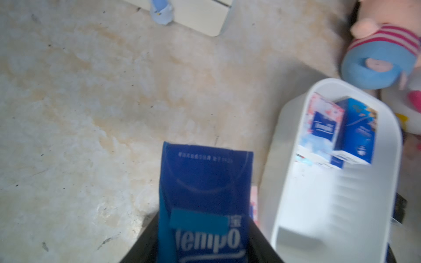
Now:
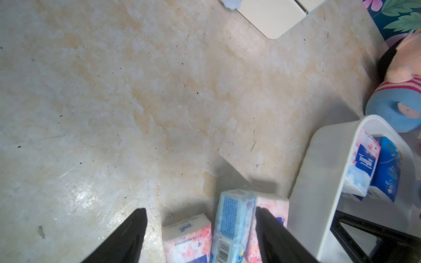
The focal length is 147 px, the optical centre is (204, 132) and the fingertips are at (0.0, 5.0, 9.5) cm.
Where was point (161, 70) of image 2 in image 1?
[115, 96]
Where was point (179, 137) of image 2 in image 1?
[143, 149]
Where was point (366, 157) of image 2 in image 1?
[324, 123]
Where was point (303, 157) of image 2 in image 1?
[271, 138]
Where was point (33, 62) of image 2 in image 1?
[14, 119]
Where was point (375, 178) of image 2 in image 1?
[343, 142]
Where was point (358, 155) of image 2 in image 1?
[314, 123]
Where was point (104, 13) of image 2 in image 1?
[59, 64]
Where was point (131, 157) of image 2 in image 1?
[103, 175]
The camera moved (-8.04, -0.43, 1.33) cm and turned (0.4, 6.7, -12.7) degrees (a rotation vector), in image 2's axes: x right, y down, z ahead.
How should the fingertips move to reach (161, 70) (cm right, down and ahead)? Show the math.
Same point in image 1: (115, 96)
Lens distortion: small
Without the rotation = (115, 96) rotated by (-0.4, -6.7, 12.7) degrees = (101, 72)
Shift in x = 101 − 161 = -60 px
Pixels from centre = 101 − 204 = -103 px
Depth = (focal length × move right − pixels from centre × move ahead) ÷ shift = (147 × (-8.04) − (-103) × 1.33) ÷ (-60) = (-1181.88 − (-136.99)) ÷ (-60) = -1044.89 ÷ (-60) = 17.4 cm
Right of the camera ≈ -5.0 cm
Down from the camera ≈ -6.8 cm
Offset = (right, down, depth) − fingertips = (-5.0, -6.8, 17.4) − (0.0, 5.0, 9.5) = (-5.0, -11.8, 7.9) cm
Between the fingers? no
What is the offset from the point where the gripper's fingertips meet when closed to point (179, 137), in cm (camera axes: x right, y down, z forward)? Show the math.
Same point in image 1: (143, 149)
Lens distortion: small
Without the rotation = (143, 149) rotated by (-0.4, -6.7, 12.7) degrees = (119, 134)
Shift in x = 119 − 179 = -60 px
Pixels from centre = 119 − 204 = -85 px
Depth = (focal length × move right − pixels from centre × move ahead) ÷ shift = (147 × (-8.04) − (-85) × 1.33) ÷ (-60) = (-1181.88 − (-113.05)) ÷ (-60) = -1068.83 ÷ (-60) = 17.8 cm
Right of the camera = (x − centre x) × depth ÷ focal length = (179 − 204) × 17.8 ÷ 147 = -3.0 cm
Down from the camera = (y − centre y) × depth ÷ focal length = (137 − 132) × 17.8 ÷ 147 = 0.6 cm
Offset = (right, down, depth) − fingertips = (-3.0, 0.6, 17.8) − (0.0, 5.0, 9.5) = (-3.0, -4.4, 8.3) cm
Between the fingers? no
